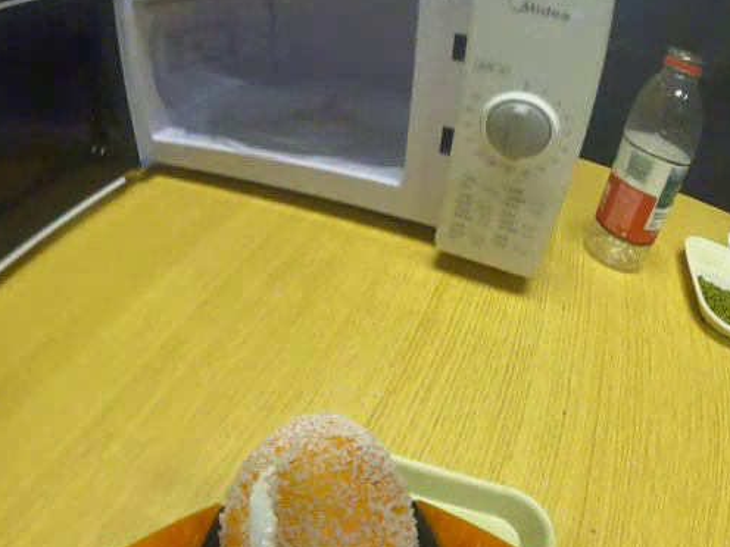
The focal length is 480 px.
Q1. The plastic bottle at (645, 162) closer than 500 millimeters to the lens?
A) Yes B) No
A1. A

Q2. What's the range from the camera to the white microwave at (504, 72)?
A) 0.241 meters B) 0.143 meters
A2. A

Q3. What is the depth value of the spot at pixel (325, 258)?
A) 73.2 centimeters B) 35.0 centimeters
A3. B

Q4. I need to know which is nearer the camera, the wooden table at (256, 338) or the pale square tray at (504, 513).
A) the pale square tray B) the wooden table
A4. A

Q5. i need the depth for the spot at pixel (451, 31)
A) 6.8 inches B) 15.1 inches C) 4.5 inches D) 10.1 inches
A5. D

